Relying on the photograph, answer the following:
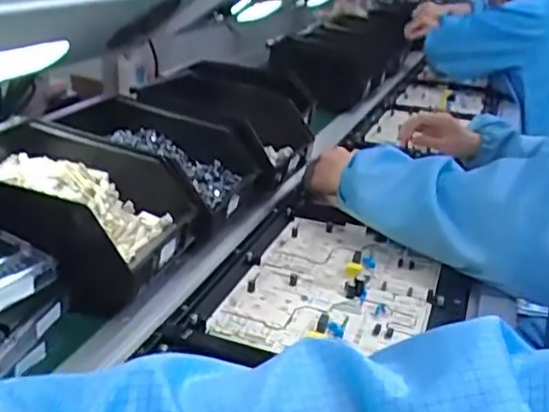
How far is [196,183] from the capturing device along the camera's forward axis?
74.4 centimetres

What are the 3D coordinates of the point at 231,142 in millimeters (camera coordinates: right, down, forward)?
(-53, -78, 757)

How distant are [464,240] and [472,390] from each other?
0.43m

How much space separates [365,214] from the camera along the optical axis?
2.428 ft

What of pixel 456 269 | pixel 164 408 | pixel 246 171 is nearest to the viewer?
pixel 164 408

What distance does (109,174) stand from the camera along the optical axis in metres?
0.66

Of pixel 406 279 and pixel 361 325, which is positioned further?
pixel 406 279

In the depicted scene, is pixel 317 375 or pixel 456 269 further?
pixel 456 269

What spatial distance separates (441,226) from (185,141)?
343 millimetres

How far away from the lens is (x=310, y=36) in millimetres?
1403

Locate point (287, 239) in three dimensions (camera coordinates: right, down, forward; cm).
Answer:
(1.6, 4.2, 76.4)

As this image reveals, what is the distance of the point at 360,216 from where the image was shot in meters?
0.75

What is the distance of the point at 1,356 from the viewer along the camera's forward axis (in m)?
0.47

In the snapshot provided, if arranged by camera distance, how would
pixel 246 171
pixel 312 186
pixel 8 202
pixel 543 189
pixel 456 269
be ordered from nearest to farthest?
pixel 8 202 < pixel 543 189 < pixel 456 269 < pixel 246 171 < pixel 312 186

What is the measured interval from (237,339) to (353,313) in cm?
12.4

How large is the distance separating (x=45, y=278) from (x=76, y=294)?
0.06 metres

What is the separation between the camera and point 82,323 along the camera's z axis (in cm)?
55.4

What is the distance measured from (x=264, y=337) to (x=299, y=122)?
16.03 inches

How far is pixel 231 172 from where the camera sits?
771mm

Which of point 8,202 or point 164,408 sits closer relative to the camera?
point 164,408

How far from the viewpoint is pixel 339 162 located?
842mm

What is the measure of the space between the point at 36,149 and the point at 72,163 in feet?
0.17

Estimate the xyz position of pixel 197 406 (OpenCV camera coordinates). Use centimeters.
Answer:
(-3.2, 8.3, 25.2)
